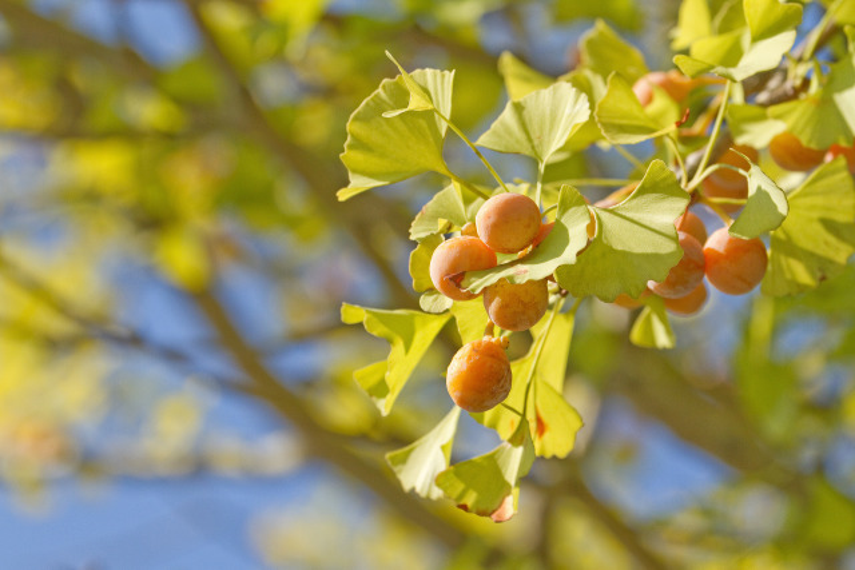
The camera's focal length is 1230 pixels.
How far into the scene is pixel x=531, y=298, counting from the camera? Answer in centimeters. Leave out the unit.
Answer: 42.8
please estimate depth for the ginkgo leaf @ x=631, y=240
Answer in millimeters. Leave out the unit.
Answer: 424
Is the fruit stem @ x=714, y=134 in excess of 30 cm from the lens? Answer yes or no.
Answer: yes
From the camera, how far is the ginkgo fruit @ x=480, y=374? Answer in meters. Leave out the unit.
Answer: 0.439
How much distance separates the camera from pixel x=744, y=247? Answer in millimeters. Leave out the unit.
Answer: 477
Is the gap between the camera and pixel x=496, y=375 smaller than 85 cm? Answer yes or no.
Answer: yes
